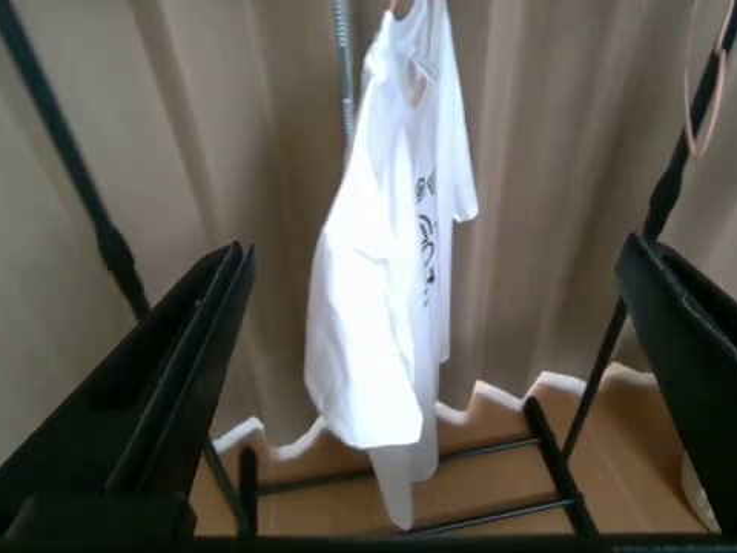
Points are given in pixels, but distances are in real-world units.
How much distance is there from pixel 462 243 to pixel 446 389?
1.653ft

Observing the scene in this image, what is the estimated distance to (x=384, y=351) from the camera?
0.465 m

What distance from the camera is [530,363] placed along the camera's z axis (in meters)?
1.251

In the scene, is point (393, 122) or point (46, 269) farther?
point (46, 269)

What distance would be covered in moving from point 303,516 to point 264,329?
0.502m

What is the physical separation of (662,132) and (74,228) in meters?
1.024

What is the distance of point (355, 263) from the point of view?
406mm

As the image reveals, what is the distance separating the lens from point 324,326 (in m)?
0.448

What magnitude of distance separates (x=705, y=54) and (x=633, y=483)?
0.962 m

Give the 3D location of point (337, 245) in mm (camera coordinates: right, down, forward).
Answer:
(-24, -25, 392)

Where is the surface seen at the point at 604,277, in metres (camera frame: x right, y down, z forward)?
(0.543, 0.001, 1.123)

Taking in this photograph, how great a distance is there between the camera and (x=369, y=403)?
1.604ft

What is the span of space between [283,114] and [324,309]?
1.452 feet

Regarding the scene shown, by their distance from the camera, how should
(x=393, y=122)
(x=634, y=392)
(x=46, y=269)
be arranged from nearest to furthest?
(x=393, y=122) → (x=46, y=269) → (x=634, y=392)

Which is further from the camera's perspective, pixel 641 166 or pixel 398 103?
pixel 641 166

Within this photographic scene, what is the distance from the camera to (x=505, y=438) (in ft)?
4.273

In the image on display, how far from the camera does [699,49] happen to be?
759mm

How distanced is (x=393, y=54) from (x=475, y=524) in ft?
3.461

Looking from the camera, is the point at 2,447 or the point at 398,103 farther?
the point at 2,447

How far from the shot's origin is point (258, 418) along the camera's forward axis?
4.039ft

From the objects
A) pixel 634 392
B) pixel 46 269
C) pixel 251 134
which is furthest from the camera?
pixel 634 392

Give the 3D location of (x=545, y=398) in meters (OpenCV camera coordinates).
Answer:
(0.500, 0.343, 1.384)

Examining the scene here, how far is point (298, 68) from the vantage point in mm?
714
